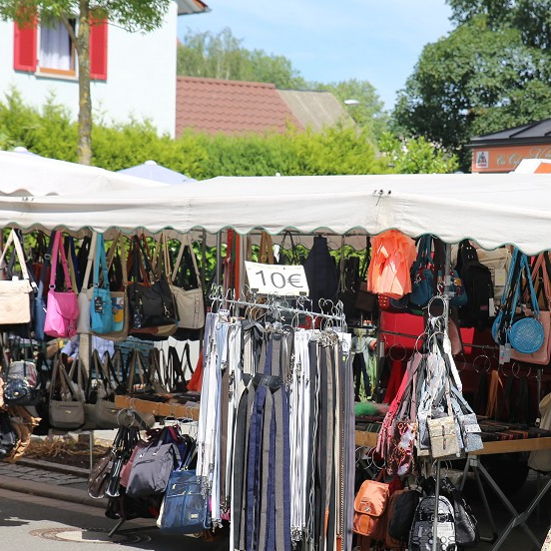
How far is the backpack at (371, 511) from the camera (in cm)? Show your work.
Endpoints: (376, 480), (362, 536)
Real size ≈ 36.4 cm
Size in pixels = √((376 - 362)² + (536 - 480)²) = 58 px
Focal length ≈ 1130 px
Depth = focal length · real size / size in pixels = 1130 · 36.4 / 58 = 709.2 cm
